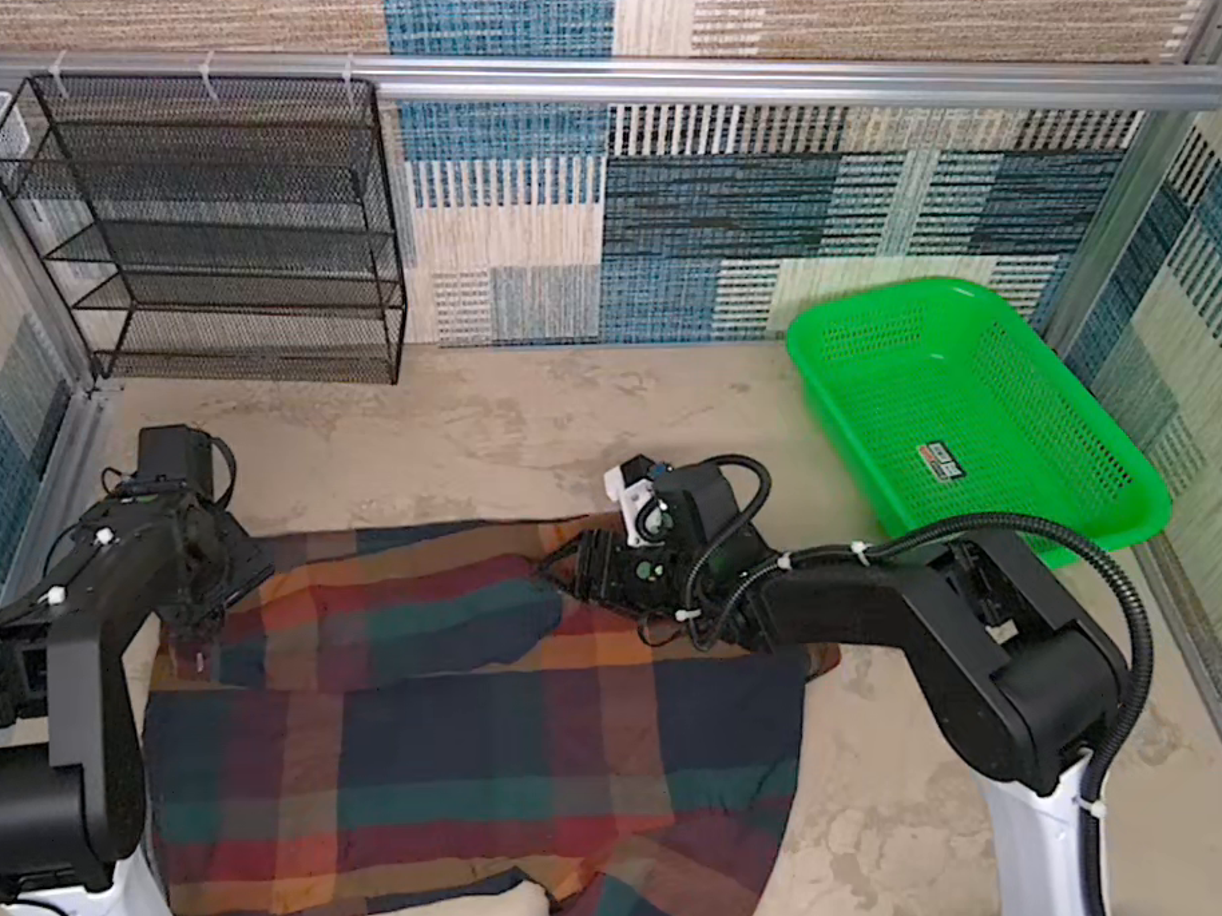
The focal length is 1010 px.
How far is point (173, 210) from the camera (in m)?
1.113
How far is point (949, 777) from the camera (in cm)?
90.5
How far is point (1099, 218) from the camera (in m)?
1.132
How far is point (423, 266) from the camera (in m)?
1.186
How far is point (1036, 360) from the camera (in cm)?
110.1
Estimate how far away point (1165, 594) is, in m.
1.068
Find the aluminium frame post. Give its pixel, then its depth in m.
(1201, 66), 0.963 m
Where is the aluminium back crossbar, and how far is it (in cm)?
(1201, 80), 96.3 cm
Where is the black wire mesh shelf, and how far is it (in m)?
(189, 226), 1.128 m
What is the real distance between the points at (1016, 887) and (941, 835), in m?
0.249
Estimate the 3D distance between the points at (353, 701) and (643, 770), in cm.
27.4
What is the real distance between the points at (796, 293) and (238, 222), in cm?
65.6
